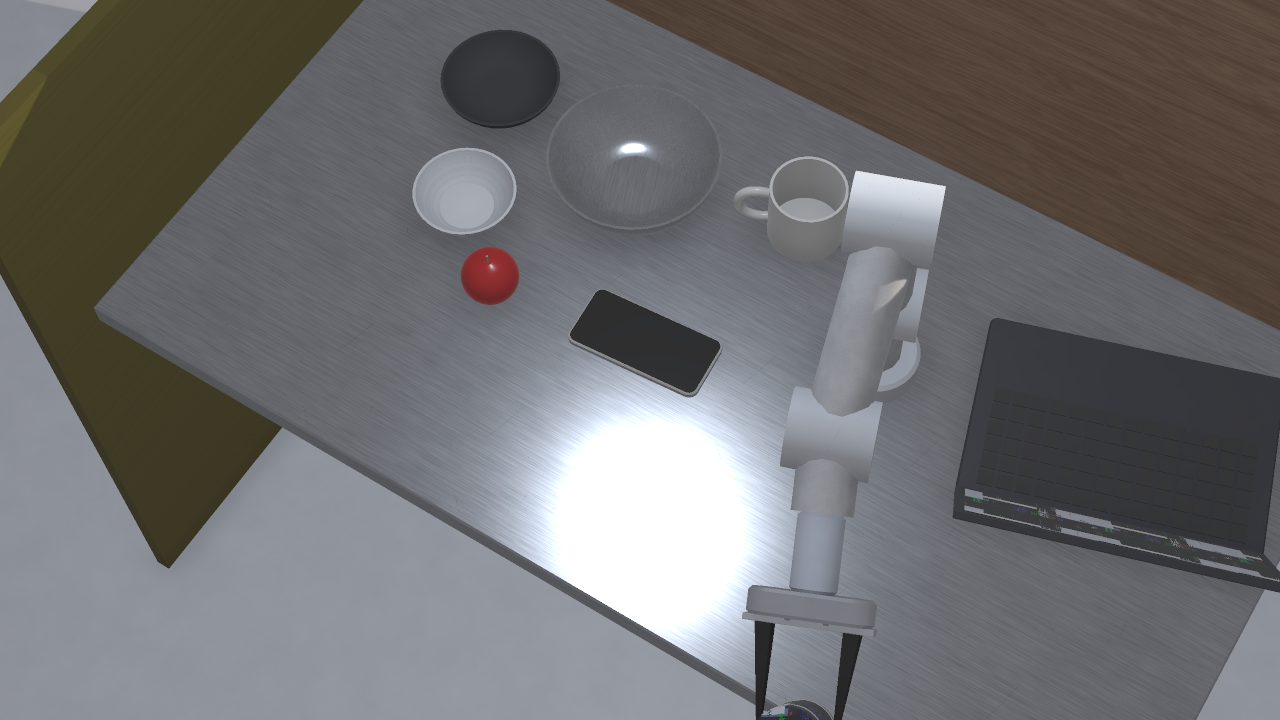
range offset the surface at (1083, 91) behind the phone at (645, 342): 0.41 m.
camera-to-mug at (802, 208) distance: 2.21 m.
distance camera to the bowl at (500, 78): 2.30 m.
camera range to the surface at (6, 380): 3.05 m.
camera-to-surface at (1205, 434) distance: 2.06 m.
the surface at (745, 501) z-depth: 2.05 m.
